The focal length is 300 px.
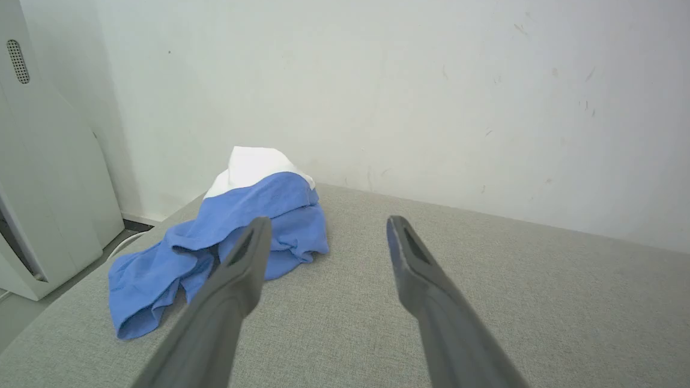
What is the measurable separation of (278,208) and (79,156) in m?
0.771

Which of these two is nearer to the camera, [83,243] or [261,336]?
[261,336]

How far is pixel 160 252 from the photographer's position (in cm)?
31.6

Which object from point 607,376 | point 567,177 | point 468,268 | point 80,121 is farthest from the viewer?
point 80,121

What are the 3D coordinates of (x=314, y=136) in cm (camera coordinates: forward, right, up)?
(71.4, -7.5, 13.9)

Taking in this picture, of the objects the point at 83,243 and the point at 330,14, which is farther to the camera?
the point at 83,243

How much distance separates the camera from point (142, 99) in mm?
771

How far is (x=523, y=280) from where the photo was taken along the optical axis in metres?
0.363

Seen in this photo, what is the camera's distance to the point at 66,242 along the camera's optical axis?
757 mm

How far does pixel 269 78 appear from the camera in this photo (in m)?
0.673

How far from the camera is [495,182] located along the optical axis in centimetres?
67.2

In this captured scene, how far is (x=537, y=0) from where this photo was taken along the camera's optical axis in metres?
0.506

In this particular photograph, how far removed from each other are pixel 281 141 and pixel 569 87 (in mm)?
621

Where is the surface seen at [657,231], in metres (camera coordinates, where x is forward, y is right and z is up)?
(0.641, 0.693, -0.085)

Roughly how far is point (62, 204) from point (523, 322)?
0.995 meters

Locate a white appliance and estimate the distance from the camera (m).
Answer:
(11,153), 0.567 m

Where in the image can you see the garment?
(238,225)

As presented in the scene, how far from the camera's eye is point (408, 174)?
70.8cm

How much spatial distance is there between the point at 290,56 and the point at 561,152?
0.610 metres
